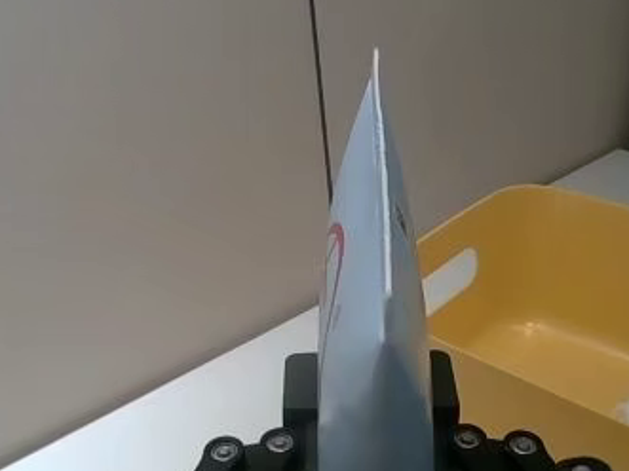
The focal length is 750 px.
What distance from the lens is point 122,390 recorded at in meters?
0.562

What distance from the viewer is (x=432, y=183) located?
72.2 cm

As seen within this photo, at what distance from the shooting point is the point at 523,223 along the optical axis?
559mm

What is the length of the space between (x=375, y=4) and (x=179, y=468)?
1.245 ft

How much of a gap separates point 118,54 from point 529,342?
361mm

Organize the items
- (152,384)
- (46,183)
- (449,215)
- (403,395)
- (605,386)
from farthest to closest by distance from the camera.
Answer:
(449,215) > (152,384) > (605,386) > (46,183) > (403,395)

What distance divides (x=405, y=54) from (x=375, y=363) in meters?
0.535

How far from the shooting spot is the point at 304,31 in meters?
0.566

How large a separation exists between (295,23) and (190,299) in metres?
0.220

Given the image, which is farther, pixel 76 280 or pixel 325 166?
pixel 325 166

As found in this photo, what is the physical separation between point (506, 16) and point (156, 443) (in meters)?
0.490

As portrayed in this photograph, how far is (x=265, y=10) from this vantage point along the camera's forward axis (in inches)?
21.14

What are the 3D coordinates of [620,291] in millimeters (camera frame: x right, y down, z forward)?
(221, 40, 530)

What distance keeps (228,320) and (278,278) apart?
0.184 feet

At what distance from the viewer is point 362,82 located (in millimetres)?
618

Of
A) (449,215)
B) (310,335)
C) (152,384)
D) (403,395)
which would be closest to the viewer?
(403,395)

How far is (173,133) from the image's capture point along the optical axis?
20.45 inches

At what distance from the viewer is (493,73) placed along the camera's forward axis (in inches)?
28.41

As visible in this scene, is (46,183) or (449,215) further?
(449,215)

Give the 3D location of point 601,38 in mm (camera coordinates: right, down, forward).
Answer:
(317, -217, 830)

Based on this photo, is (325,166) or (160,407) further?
(325,166)

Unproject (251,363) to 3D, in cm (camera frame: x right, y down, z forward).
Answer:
(-5.1, 10.5, 60.6)

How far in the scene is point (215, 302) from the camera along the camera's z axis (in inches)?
23.52
